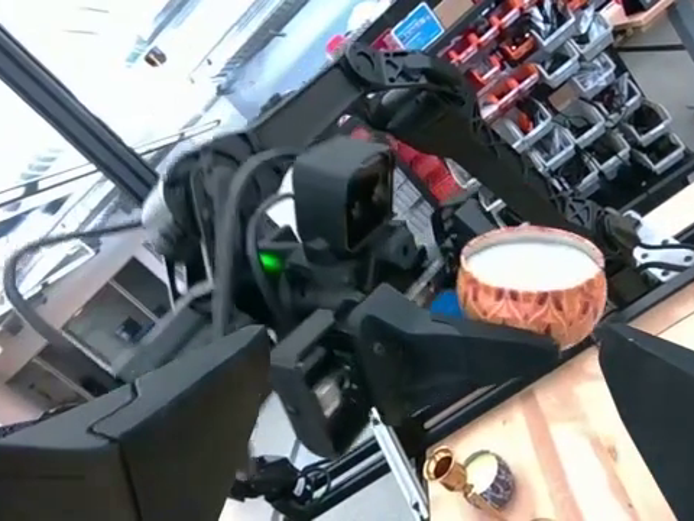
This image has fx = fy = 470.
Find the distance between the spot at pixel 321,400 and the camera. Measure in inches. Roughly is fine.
7 in
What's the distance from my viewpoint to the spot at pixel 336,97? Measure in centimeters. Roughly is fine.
37 cm
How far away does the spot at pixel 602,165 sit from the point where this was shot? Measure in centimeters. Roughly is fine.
203 cm
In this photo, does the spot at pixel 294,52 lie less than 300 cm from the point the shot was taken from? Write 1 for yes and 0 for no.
0
